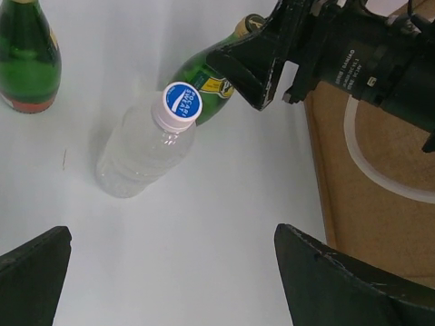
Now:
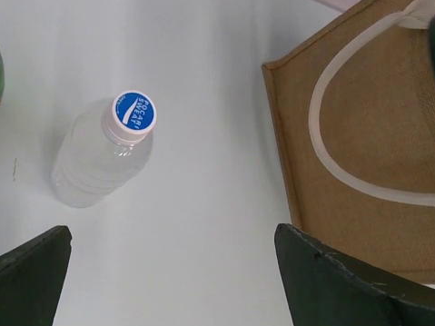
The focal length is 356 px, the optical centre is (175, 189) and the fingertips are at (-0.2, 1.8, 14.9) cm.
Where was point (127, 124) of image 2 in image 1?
[176, 112]
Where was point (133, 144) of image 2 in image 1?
[179, 132]
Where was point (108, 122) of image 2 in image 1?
[158, 110]
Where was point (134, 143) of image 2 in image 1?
[180, 131]
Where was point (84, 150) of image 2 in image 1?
[133, 137]
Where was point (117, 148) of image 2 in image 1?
[164, 136]
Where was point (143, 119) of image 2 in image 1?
[190, 108]
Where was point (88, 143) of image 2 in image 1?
[137, 131]
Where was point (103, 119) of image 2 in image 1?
[154, 108]
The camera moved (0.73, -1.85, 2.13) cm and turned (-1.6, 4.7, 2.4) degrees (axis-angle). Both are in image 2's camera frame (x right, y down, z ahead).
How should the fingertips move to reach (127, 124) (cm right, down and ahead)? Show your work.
Match in image 1: (176, 112)
Lens distortion: small
Without the rotation = (176, 112) rotated by (1.6, -4.7, -2.4) degrees = (143, 102)
Shift in y = 102 - 124 = -22 px
Pixels from centre = 102 - 189 = -87 px
Depth = (focal length * move down - pixels from centre * move ahead) / shift = (356 * (-1.85) - (-87) * 2.13) / (-22) = (-658.6 - (-185.31)) / (-22) = -473.29 / (-22) = 21.5 cm
Right of the camera = (x - centre x) * depth / focal length = (127 - 175) * 21.5 / 356 = -2.9 cm
Down from the camera = (y - centre y) * depth / focal length = (124 - 189) * 21.5 / 356 = -3.9 cm
From the fingertips = (right, down, depth) - fingertips = (-2.9, -3.9, 21.5) - (-0.2, 1.8, 14.9) = (-2.7, -5.7, 6.6) cm
Would closing now pinch that exact spot? no
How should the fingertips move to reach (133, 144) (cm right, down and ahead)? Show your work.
Match in image 1: (179, 132)
Lens distortion: small
Without the rotation = (179, 132) rotated by (1.6, -4.7, -2.4) degrees = (147, 122)
Shift in y = 122 - 144 = -22 px
Pixels from centre = 122 - 189 = -67 px
Depth = (focal length * move down - pixels from centre * move ahead) / shift = (356 * (-1.85) - (-67) * 2.13) / (-22) = (-658.6 - (-142.71)) / (-22) = -515.89 / (-22) = 23.4 cm
Right of the camera = (x - centre x) * depth / focal length = (133 - 175) * 23.4 / 356 = -2.8 cm
Down from the camera = (y - centre y) * depth / focal length = (144 - 189) * 23.4 / 356 = -3.0 cm
From the fingertips = (right, down, depth) - fingertips = (-2.8, -3.0, 23.4) - (-0.2, 1.8, 14.9) = (-2.6, -4.8, 8.5) cm
Would closing now pinch that exact spot? no
